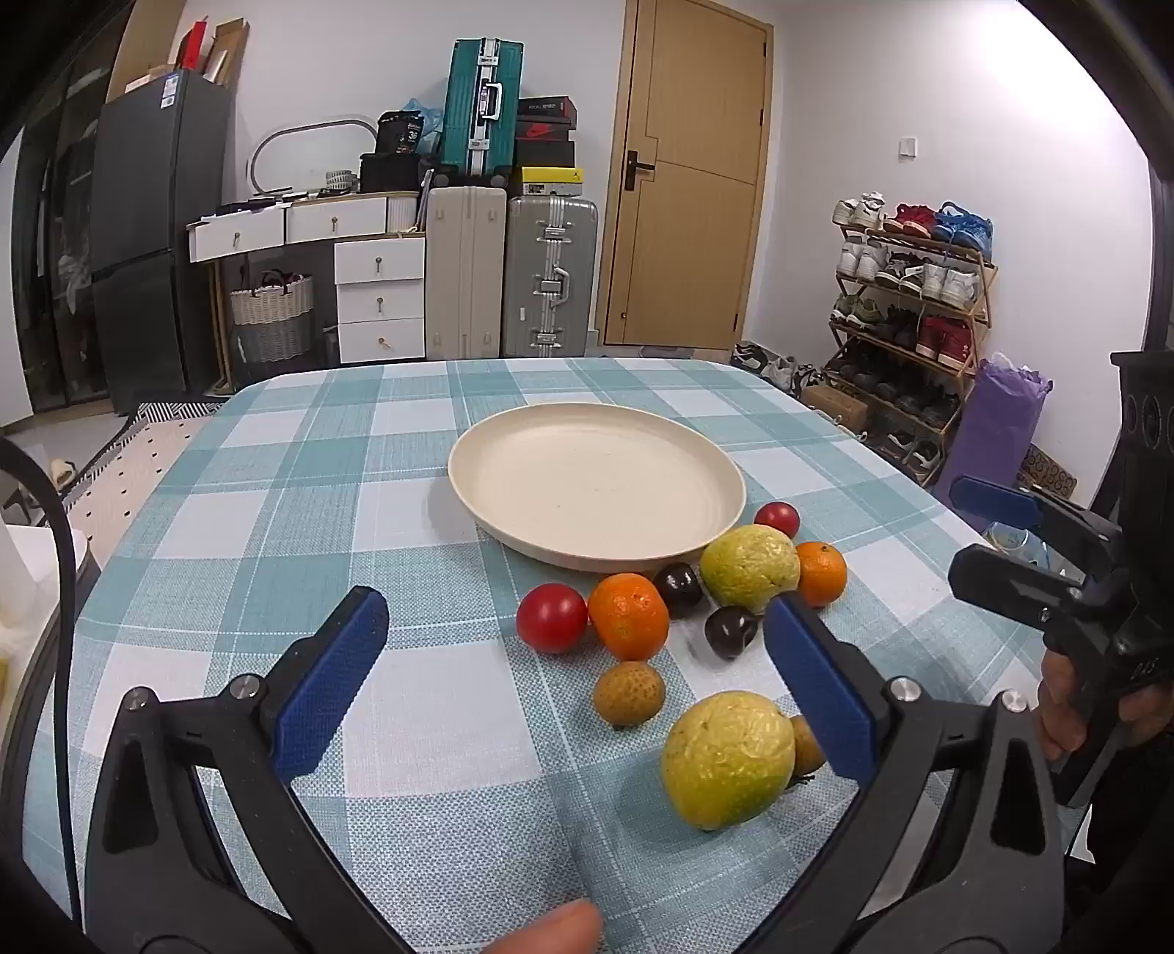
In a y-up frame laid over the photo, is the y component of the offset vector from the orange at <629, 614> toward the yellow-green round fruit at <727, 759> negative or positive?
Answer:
negative
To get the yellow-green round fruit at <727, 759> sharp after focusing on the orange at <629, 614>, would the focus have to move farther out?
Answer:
no
